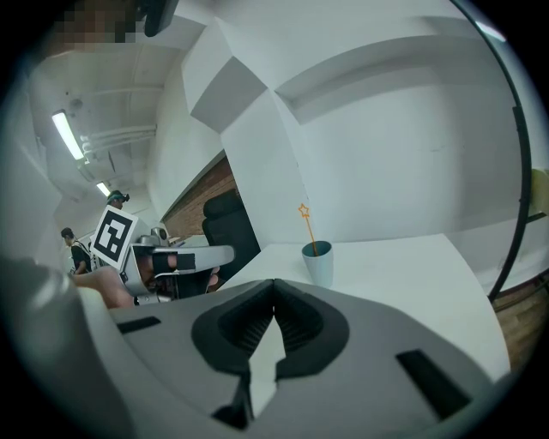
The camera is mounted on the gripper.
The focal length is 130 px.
sensor-to-surface at x=211, y=225 distance (millimeters) ... 964
sensor-to-surface at x=327, y=171 distance (millimeters) ... 596
sensor-to-surface at x=193, y=214 distance (millimeters) ... 1766
sensor-to-surface at x=202, y=154 distance (millimeters) ... 925
sensor-to-surface at x=297, y=293 distance (millimeters) ... 80
sensor-to-surface at x=356, y=225 distance (millimeters) ... 607
the surface at x=190, y=165 camera distance (millimeters) ... 1094
